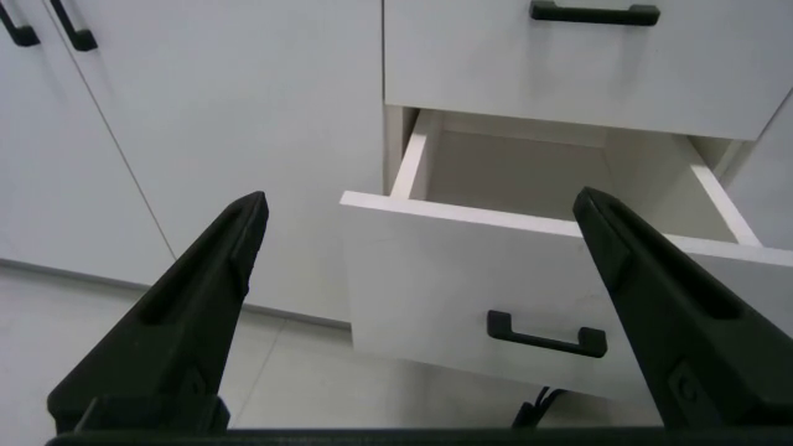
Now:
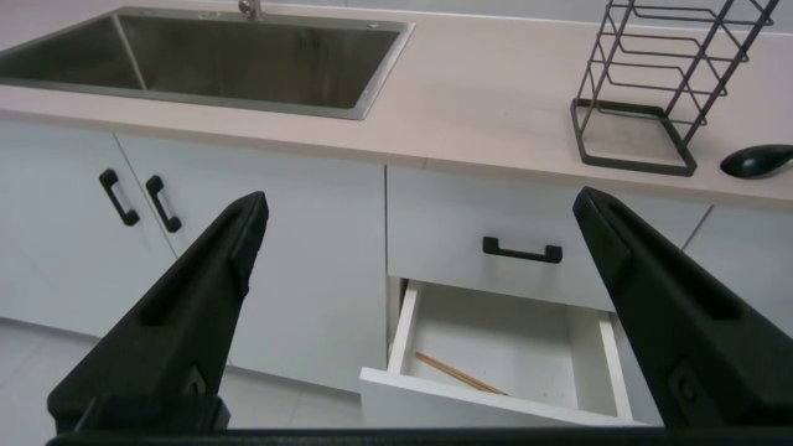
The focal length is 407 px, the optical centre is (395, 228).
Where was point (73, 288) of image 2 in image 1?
out of view
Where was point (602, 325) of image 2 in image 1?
[696, 168]
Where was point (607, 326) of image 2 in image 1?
[704, 169]
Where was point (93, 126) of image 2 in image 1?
out of view
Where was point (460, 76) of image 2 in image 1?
out of view
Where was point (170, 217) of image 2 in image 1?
[78, 29]
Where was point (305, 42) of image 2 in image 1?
out of view
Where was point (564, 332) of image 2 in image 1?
hidden
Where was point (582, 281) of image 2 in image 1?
[677, 79]
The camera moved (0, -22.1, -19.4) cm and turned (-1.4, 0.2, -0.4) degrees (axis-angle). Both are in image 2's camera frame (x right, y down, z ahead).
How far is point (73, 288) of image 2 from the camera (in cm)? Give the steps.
Match in image 1: out of view, so can't triangulate
Depth by eye ≈ 86.3 cm
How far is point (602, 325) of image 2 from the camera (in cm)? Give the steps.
Match in image 1: (696, 168)
Lens distortion: small
Corrected for the turn = (696, 168) rotated by (1.4, -0.2, 0.4) degrees = (695, 160)
Disparity in y = 160 − 325 = -165 px
Pixels from centre = 160 − 228 = -68 px
Depth = (focal length × move down − pixels from centre × move ahead) / disparity = (407 × (-22.1) − (-68) × (-19.4)) / (-165) = (-8994.7 − 1319.2) / (-165) = -10313.9 / (-165) = 62.5 cm
